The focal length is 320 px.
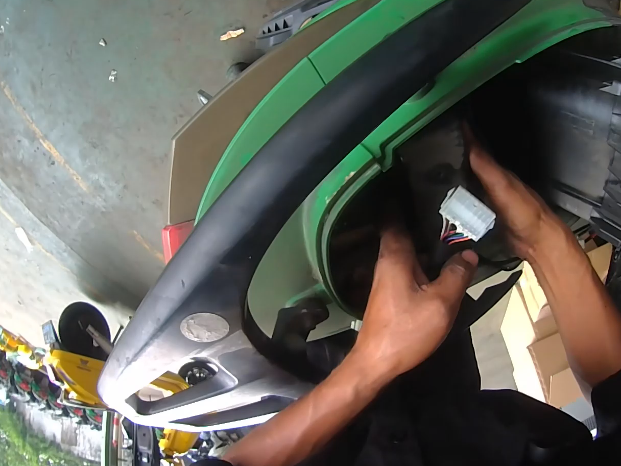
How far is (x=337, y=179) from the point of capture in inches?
8.04

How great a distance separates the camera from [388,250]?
218mm

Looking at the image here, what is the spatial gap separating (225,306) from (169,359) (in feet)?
0.248

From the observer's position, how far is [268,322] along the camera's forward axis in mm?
297

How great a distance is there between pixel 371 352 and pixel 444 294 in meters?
0.065

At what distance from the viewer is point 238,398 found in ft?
0.870

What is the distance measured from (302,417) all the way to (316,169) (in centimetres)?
19.8

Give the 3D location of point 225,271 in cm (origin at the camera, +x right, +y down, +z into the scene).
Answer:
(-4.5, 2.0, 16.1)

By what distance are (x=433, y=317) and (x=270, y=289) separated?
0.486 feet

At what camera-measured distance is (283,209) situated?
0.152 m

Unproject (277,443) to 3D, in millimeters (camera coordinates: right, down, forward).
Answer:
(-35, 184, 231)

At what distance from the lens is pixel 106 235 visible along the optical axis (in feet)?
4.672

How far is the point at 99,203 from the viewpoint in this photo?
1283 mm

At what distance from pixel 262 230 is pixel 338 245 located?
0.489 ft

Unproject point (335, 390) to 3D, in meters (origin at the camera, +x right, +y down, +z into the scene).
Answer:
(0.016, 0.120, 0.218)

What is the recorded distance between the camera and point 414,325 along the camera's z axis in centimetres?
19.0

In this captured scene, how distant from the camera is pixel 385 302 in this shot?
0.208 metres
